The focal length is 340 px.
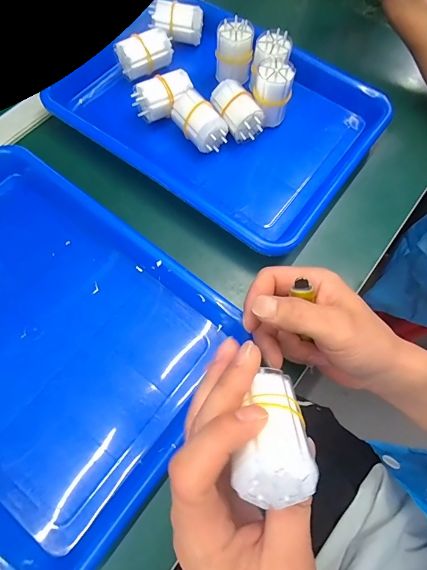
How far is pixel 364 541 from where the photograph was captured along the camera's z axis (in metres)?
0.349

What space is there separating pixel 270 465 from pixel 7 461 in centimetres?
23.2

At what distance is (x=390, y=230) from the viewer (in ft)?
1.222

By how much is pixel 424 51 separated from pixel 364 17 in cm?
15.9

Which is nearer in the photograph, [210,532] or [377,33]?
[210,532]

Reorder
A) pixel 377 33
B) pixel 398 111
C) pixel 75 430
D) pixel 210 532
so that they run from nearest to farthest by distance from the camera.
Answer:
pixel 210 532 < pixel 75 430 < pixel 398 111 < pixel 377 33

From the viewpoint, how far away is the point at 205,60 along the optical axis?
1.507 ft

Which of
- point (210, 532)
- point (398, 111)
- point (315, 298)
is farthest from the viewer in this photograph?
point (398, 111)

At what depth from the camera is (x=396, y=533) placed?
1.121 ft

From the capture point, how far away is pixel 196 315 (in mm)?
319

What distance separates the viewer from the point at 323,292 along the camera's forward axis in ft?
0.827

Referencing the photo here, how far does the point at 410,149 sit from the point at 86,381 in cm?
44.7

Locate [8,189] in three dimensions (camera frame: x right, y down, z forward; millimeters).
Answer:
(-215, -100, 362)

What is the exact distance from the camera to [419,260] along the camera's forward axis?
0.653 metres

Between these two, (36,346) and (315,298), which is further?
(36,346)

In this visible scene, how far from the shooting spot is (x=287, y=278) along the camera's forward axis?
25.8 centimetres

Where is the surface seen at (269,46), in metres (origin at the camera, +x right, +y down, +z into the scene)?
(0.060, -0.254, 0.367)

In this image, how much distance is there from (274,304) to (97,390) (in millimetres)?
169

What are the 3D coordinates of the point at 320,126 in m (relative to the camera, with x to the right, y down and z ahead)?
(0.126, -0.186, 0.404)

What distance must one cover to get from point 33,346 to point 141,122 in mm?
269

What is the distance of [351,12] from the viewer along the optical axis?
512 millimetres

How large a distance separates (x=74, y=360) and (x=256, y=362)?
0.191 meters

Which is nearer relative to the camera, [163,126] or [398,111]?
[163,126]
